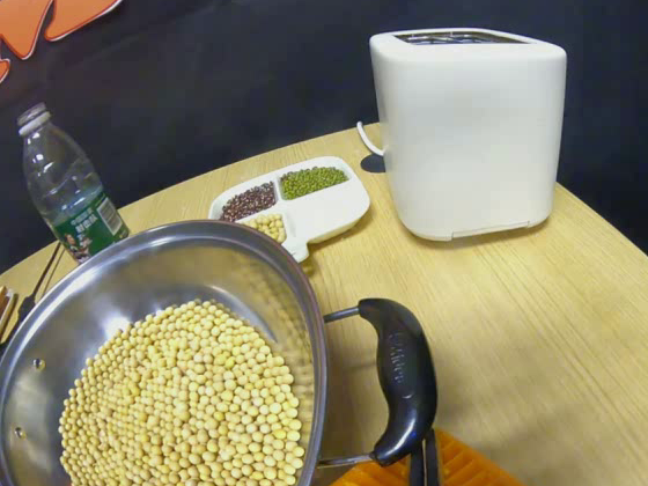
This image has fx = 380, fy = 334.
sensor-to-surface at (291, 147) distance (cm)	51
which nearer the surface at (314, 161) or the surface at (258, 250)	surface at (258, 250)
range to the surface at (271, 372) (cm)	21
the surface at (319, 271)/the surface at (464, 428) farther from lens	surface at (319, 271)
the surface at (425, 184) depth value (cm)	23
